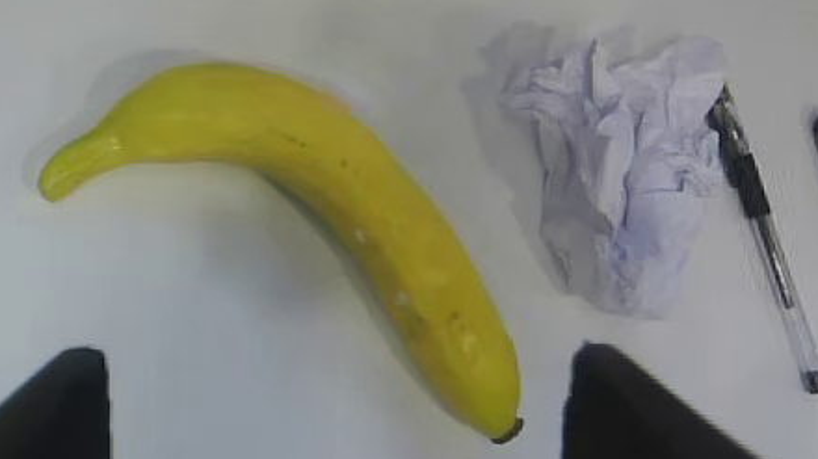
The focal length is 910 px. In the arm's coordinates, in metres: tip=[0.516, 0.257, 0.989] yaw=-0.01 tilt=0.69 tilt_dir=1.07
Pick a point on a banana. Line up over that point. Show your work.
Banana: pixel (341, 210)
Spot straight below the gripper: (104, 395)
Offset right in the image ≈ 0.073 m
Offset up in the image ≈ 0.064 m
Image right, in the arm's axes = (cos(yaw), sin(yaw)) = (cos(-0.01), sin(-0.01)) = (1.000, -0.010)
Image up, in the arm's axes = (-sin(yaw), cos(yaw)) = (0.010, 1.000)
Move = offset right · image right + offset up · image up = 0.073 · (1.000, -0.010) + 0.064 · (0.010, 1.000) = (0.074, 0.063) m
Goal = tip + move = (0.516, 0.257) + (0.074, 0.063) = (0.590, 0.320) m
Length of the move = √(0.074² + 0.063²) = 0.097 m
Lined up before the move (within 0.02 m)? 0.097 ≥ 0.02, so no
